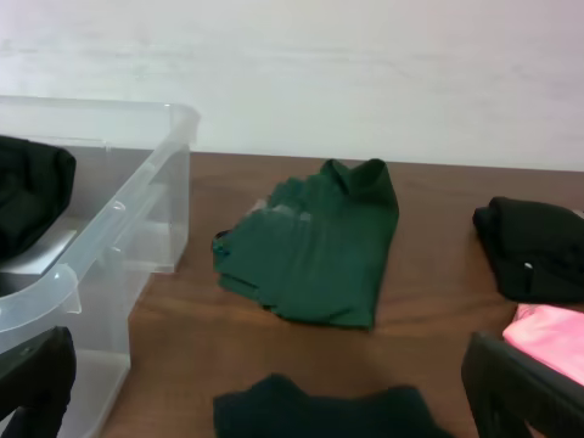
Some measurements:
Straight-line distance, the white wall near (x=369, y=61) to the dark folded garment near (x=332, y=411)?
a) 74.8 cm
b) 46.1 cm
b) 46.1 cm
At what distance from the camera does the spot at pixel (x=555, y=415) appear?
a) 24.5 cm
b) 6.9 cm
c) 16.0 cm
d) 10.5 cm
b) 6.9 cm
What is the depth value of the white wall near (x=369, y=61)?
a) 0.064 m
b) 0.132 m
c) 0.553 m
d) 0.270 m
c) 0.553 m
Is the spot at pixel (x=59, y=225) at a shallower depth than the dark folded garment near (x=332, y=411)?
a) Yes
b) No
b) No
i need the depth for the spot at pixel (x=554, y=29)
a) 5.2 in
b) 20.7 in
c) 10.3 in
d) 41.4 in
b) 20.7 in
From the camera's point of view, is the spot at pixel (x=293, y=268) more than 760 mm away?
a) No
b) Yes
a) No
